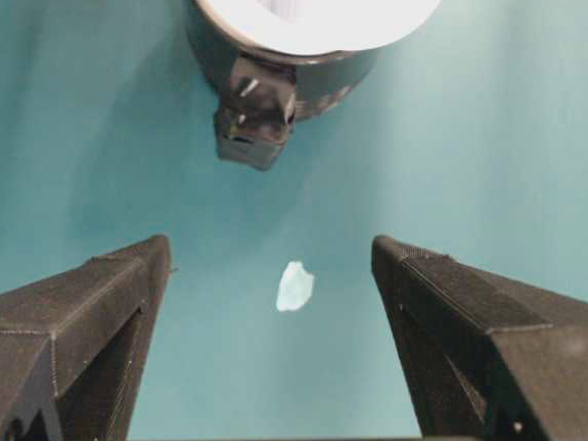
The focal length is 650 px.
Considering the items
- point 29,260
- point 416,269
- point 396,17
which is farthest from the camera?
point 29,260

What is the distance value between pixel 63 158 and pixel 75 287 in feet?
0.426

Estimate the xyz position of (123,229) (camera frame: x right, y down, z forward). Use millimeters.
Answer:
(-61, 3, 231)

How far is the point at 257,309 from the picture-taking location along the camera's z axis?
23.1cm

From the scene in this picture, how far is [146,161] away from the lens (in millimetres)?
236

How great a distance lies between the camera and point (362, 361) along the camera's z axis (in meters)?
0.232

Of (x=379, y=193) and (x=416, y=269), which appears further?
(x=379, y=193)

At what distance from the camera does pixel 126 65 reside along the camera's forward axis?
0.240 meters

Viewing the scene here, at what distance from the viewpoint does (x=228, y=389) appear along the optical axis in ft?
0.742

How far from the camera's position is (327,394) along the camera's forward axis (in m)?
0.229

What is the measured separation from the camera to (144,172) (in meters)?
0.235

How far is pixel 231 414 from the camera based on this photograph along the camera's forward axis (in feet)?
0.737

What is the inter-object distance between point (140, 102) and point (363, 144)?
84 mm

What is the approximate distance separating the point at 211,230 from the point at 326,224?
1.66 inches

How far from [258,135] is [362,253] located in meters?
0.085

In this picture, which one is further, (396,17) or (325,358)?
(325,358)

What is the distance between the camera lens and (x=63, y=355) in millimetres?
93

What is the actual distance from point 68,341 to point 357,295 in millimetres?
152

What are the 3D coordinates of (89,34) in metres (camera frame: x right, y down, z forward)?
(-0.076, -0.070, 0.241)

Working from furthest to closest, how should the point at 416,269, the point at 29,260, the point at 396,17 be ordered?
the point at 29,260, the point at 396,17, the point at 416,269

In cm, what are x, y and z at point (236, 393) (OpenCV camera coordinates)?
(-2.0, 6.0, 22.6)

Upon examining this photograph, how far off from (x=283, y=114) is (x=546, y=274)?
13.2cm

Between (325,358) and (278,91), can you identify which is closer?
(278,91)
